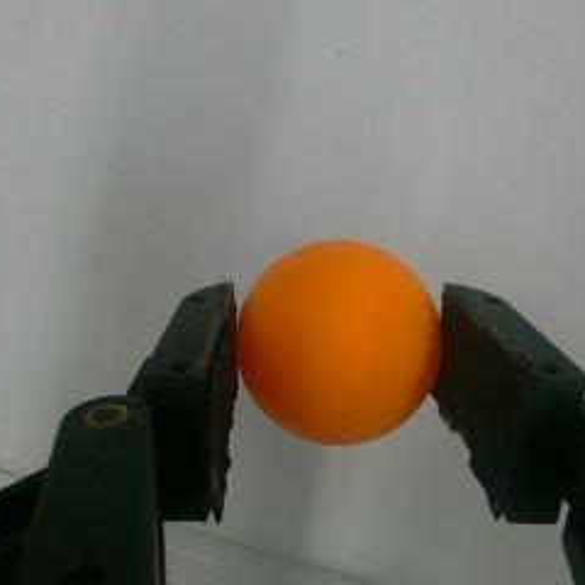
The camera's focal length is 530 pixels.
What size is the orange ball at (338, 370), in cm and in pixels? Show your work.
Actual size ≈ 3.5 cm
Endpoints: (338, 242), (338, 444)
Size in the image = 444 - 242 = 202 px
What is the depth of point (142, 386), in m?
0.07
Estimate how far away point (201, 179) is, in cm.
19.8
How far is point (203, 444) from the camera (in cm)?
7.2
